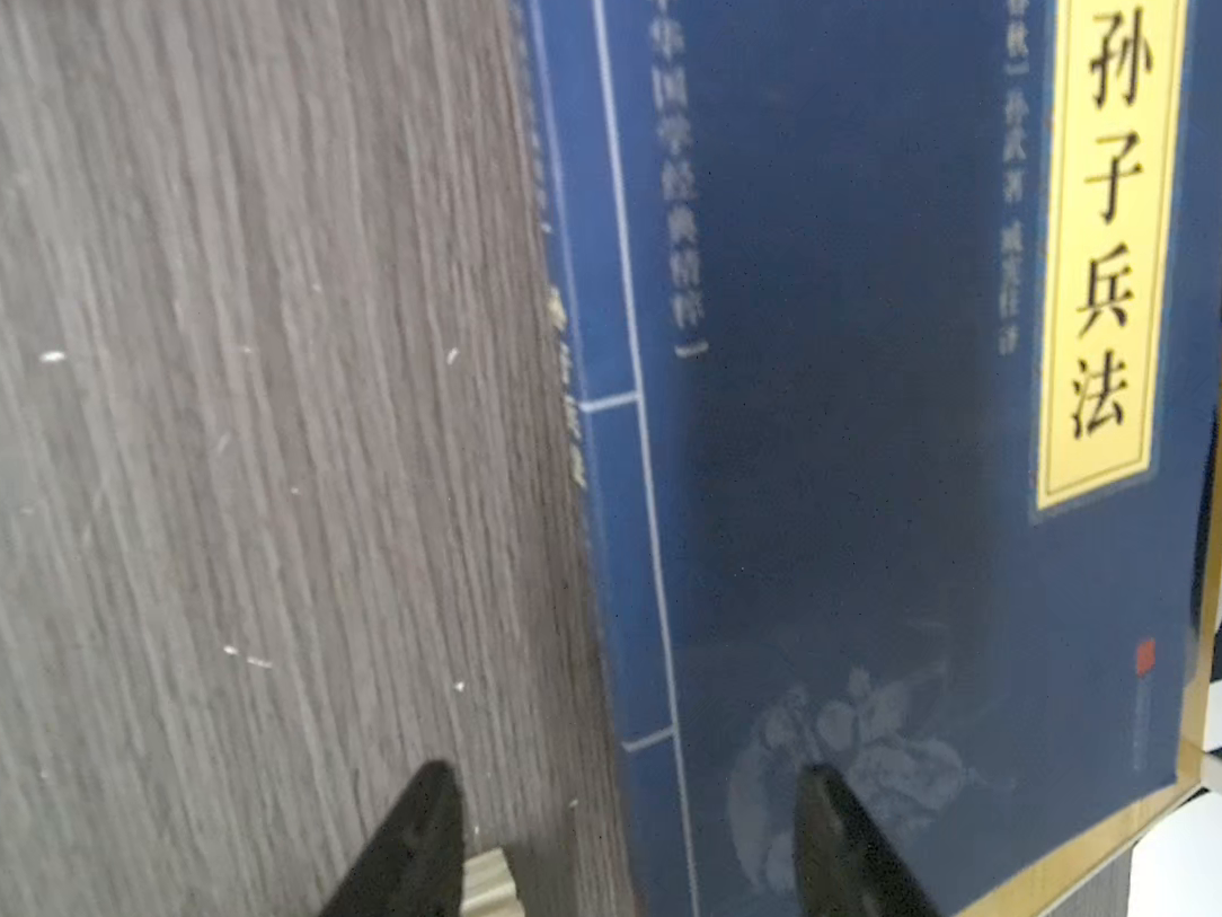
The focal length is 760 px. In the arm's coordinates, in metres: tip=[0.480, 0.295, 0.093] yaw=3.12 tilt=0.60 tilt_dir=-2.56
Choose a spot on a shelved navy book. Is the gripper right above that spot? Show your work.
Shelved navy book: pixel (885, 11)
Spot straight below the gripper: (455, 589)
Error right in the picture ≈ 0.044 m
Error up in the picture ≈ 0.095 m
Picture right, in the arm's axes = (cos(yaw), sin(yaw)) = (cos(3.12), sin(3.12)) = (-1.000, 0.022)
Picture up, in the arm's axes = (-sin(yaw), cos(yaw)) = (-0.022, -1.000)
Move = error right × picture right + error up × picture up = 0.044 × (-1.000, 0.022) + 0.095 × (-0.022, -1.000) = (-0.046, -0.094) m
Goal = tip + move = (0.480, 0.295) + (-0.046, -0.094) = (0.434, 0.201) m
Length of the move = √((-0.046)² + (-0.094)²) = 0.105 m
Lined up (within 0.02 m)? 0.105 ≥ 0.02, so no
